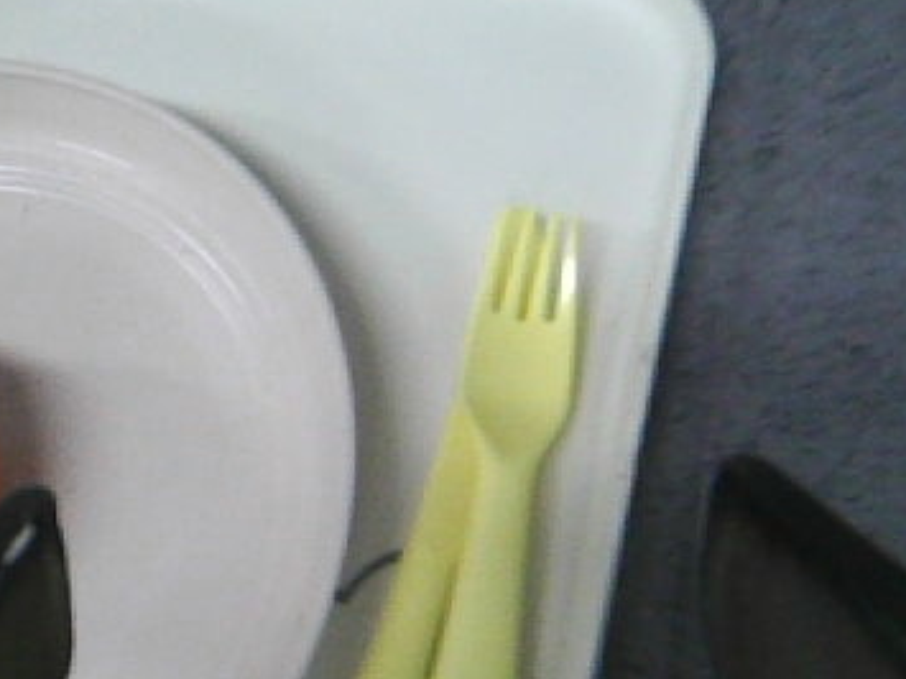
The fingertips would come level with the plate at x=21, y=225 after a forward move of 18.0cm.
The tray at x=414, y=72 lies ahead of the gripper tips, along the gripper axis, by 20.0cm.
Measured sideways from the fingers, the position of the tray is 0.8cm to the right.
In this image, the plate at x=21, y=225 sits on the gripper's left.
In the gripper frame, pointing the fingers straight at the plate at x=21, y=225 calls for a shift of 8.5cm to the left and 3.3cm down.
